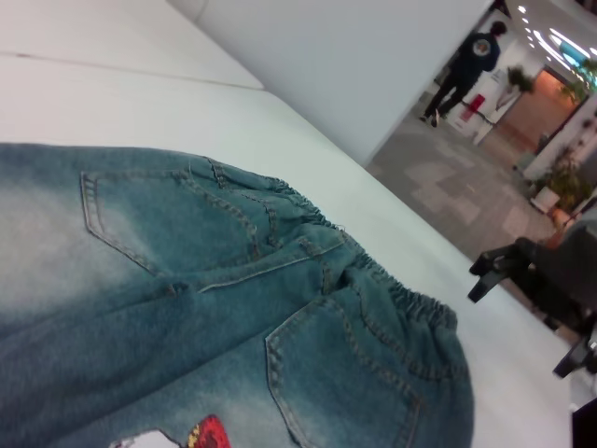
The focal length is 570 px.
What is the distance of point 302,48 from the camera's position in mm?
923

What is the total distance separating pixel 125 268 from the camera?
0.33 metres

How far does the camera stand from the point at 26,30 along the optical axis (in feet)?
1.81

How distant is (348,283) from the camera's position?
465 mm

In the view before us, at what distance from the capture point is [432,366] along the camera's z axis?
44.3cm

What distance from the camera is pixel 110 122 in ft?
1.64

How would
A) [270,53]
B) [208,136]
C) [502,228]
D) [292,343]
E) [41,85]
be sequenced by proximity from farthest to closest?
[502,228], [270,53], [208,136], [41,85], [292,343]

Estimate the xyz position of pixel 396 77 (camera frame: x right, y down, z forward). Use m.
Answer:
(0.159, -0.228, 0.870)

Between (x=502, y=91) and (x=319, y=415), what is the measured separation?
5.86 meters

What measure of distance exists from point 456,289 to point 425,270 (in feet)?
0.15

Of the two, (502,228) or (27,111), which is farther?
(502,228)

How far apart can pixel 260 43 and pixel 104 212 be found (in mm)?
664

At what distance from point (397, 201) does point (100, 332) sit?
0.65m

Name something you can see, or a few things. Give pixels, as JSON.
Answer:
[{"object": "person", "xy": [466, 70]}]

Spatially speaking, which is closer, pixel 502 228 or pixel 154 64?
pixel 154 64

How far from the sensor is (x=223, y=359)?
1.018 ft

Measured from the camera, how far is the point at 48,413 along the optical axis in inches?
8.84

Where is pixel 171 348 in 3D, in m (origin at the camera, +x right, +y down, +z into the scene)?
(-0.061, 0.061, 0.285)
